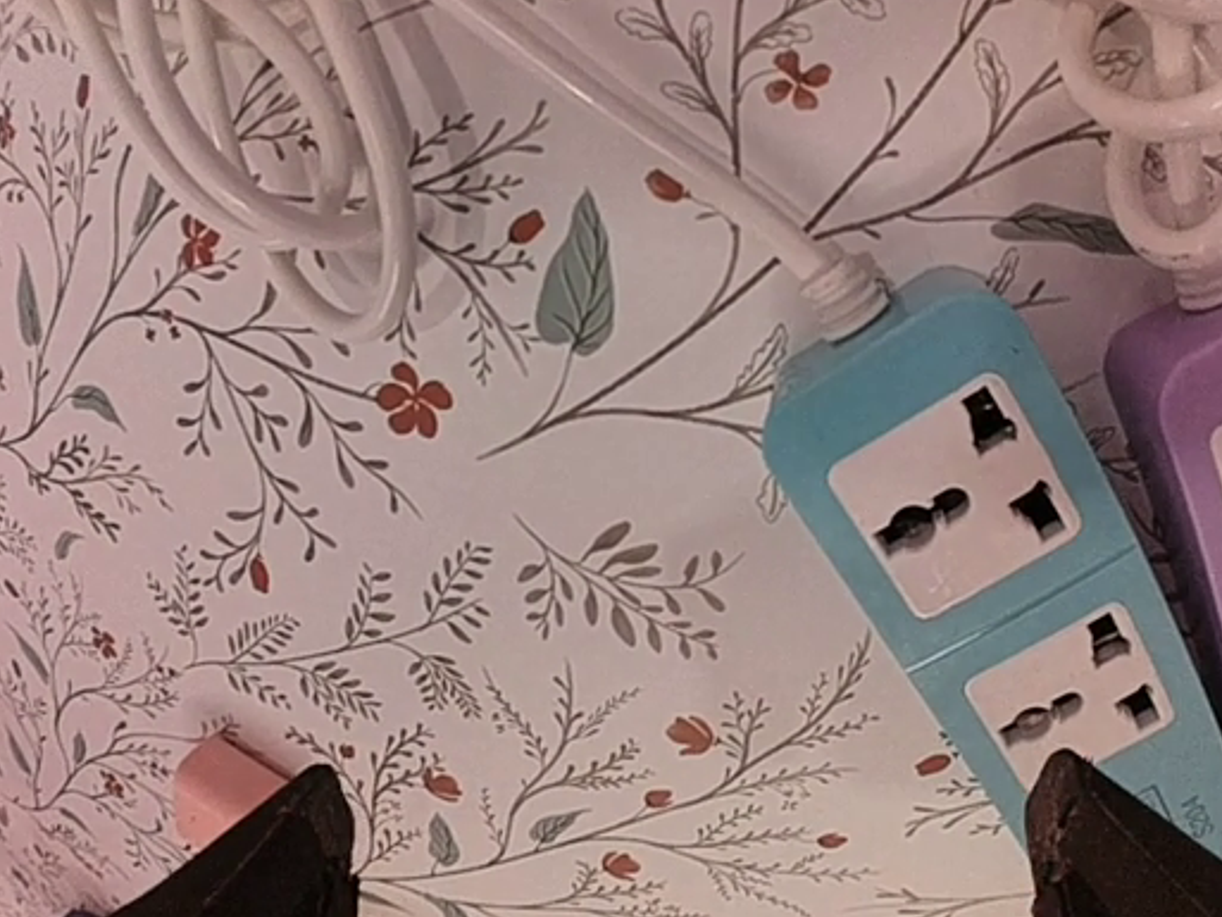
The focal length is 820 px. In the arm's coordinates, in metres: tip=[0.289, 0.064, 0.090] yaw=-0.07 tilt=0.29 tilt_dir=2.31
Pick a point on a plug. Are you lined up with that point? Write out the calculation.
Plug: pixel (923, 439)
Where the gripper would land: (766, 553)
Gap right in the image ≈ 0.030 m
Gap up in the image ≈ 0.035 m
Image right, in the arm's axes = (cos(yaw), sin(yaw)) = (cos(-0.07), sin(-0.07)) = (0.998, -0.070)
Image up, in the arm's axes = (-sin(yaw), cos(yaw)) = (0.070, 0.998)
Move = gap right × image right + gap up × image up = 0.030 × (0.998, -0.070) + 0.035 × (0.070, 0.998) = (0.032, 0.033) m
New position = tip + move = (0.289, 0.064) + (0.032, 0.033) = (0.321, 0.097) m
Distance to move = √(0.032² + 0.033²) = 0.046 m
Lined up (within 0.02 m)? 0.046 ≥ 0.02, so no
